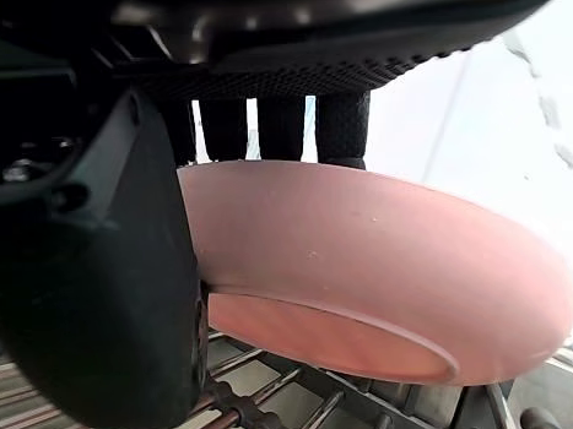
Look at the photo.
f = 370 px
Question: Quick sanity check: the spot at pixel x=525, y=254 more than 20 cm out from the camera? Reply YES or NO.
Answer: NO

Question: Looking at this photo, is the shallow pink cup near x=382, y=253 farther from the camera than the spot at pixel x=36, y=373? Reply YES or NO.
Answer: YES

